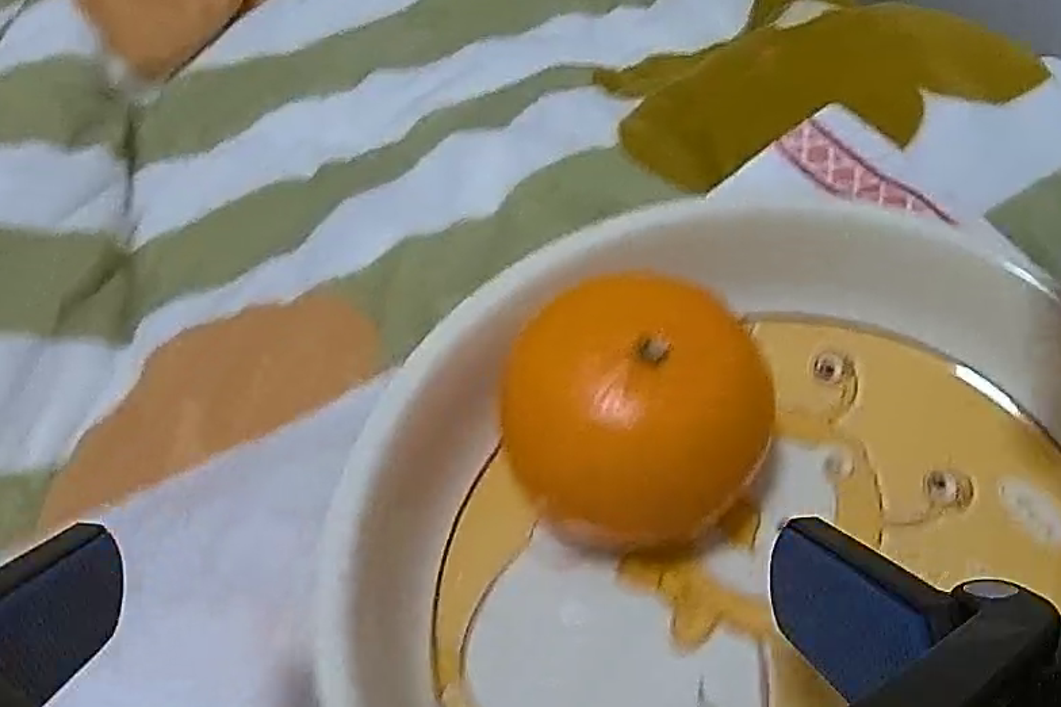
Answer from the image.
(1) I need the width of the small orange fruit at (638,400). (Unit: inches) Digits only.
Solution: 2.2
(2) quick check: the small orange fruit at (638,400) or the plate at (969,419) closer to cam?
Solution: small orange fruit
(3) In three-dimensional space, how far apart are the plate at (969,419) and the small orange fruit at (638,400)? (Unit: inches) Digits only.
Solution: 3.9
